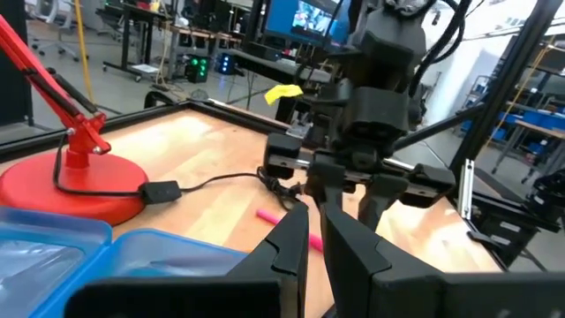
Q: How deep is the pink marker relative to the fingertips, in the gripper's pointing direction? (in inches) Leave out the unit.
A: 10.8
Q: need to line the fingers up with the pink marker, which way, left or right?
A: left
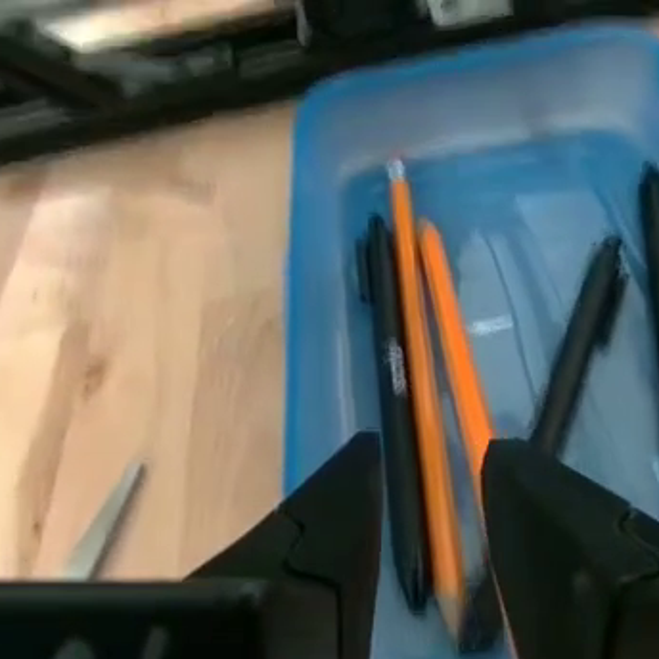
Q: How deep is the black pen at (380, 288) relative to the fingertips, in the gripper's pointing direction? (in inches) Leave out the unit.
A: 4.3
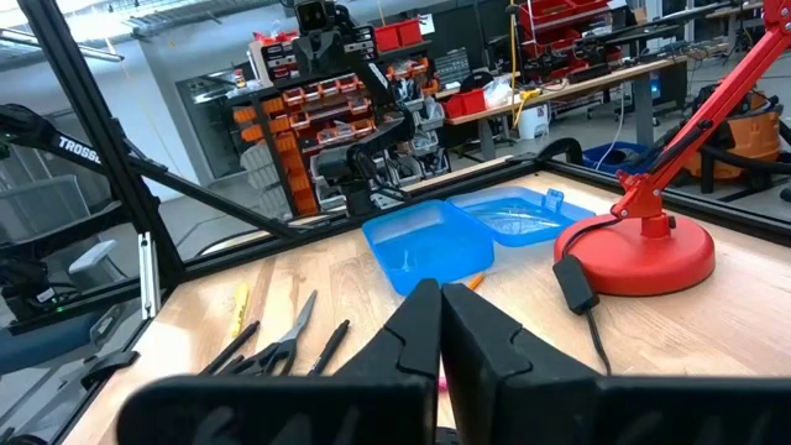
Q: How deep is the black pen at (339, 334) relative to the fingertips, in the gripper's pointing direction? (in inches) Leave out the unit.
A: 10.3
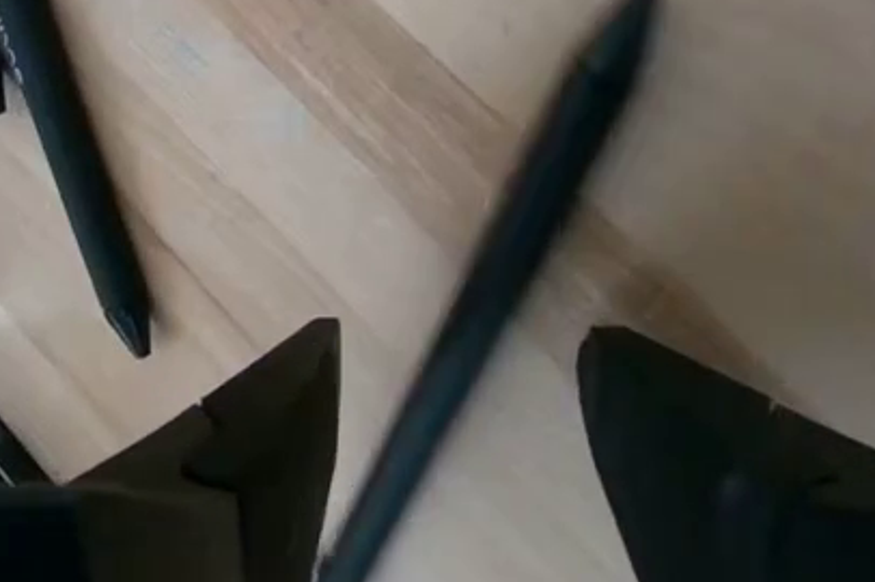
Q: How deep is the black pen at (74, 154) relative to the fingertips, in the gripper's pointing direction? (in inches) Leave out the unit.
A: 1.3
